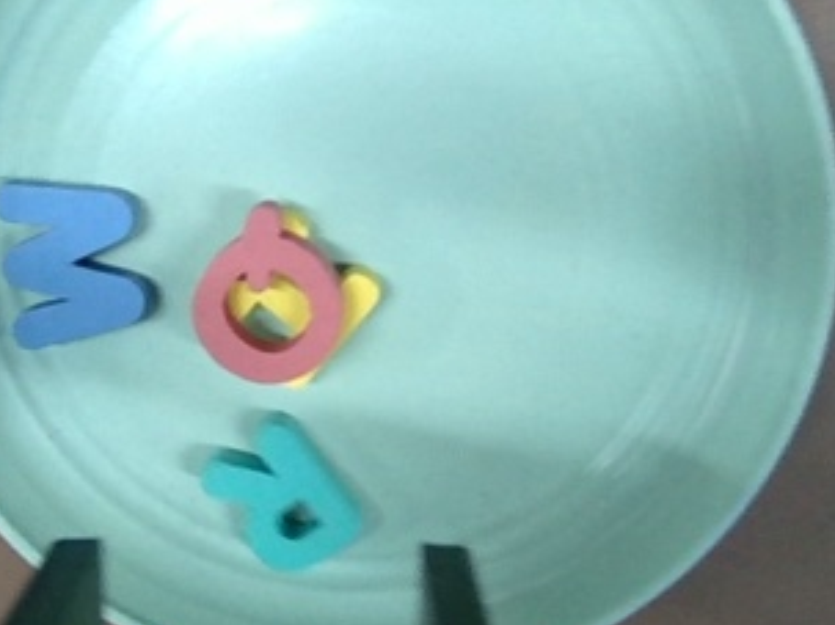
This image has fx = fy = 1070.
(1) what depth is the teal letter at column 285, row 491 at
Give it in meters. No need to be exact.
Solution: 0.25 m
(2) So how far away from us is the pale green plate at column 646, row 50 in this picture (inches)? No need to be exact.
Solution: 9 in
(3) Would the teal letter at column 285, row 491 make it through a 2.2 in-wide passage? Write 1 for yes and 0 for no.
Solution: 1
